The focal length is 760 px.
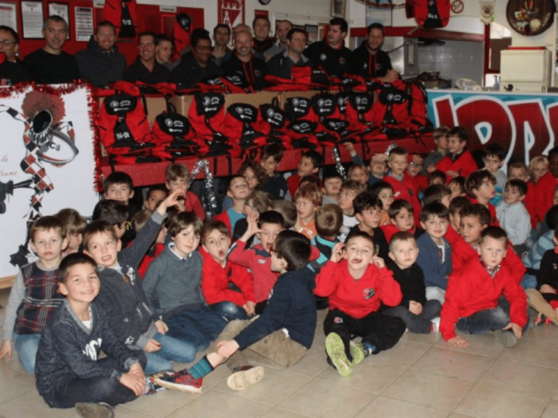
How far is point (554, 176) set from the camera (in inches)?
297

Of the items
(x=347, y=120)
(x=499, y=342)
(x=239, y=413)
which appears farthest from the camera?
(x=347, y=120)

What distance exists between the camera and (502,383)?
409 cm

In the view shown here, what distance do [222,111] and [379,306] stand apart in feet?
10.5

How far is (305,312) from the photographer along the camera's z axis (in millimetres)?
4353

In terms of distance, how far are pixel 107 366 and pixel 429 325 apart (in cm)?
211

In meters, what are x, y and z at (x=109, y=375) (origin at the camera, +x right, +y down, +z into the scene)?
(-0.84, 0.83, 3.77)

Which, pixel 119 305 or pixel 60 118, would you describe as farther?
pixel 60 118

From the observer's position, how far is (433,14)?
35.1ft

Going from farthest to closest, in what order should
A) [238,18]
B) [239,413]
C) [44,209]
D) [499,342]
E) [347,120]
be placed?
[238,18] → [347,120] → [44,209] → [499,342] → [239,413]

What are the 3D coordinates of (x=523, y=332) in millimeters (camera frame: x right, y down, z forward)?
(1583, 803, 4862)

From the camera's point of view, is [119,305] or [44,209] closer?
[119,305]

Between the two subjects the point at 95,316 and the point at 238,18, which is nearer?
the point at 95,316

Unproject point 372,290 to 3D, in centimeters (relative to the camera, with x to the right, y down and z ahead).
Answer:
(57, 50, 461)

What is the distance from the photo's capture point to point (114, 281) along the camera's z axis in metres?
4.24

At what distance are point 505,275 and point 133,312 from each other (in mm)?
2302

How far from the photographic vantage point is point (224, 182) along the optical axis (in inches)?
296

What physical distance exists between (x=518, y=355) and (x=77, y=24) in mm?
5760

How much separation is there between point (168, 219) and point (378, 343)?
192cm

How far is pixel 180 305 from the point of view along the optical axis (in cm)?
483

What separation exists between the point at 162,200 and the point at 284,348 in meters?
1.95

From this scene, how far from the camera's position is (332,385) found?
4099 millimetres

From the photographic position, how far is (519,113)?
29.8 ft
